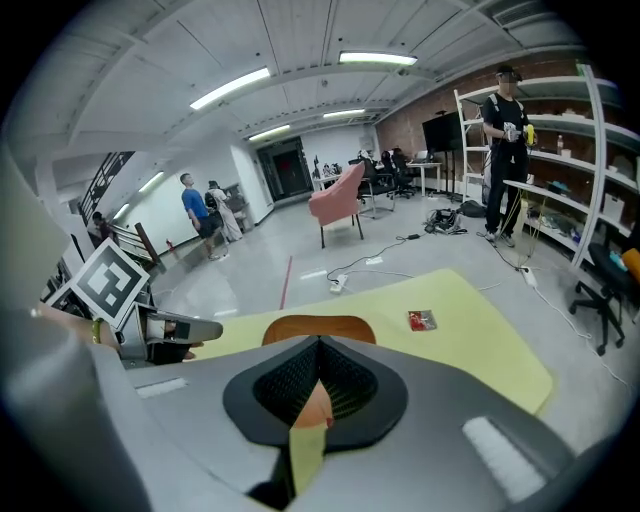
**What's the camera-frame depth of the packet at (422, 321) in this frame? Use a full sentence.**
Along the camera's viewing axis, the packet at (422, 321) is 13.0 in out.

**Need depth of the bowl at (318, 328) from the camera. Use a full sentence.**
Along the camera's viewing axis, the bowl at (318, 328) is 13.3 in out.

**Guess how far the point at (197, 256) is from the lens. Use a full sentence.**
From the viewpoint of this photo, the point at (197, 256) is 113.0 in away.

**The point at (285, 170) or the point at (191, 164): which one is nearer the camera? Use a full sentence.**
Of the point at (285, 170) and the point at (191, 164), the one in front from the camera's view is the point at (191, 164).

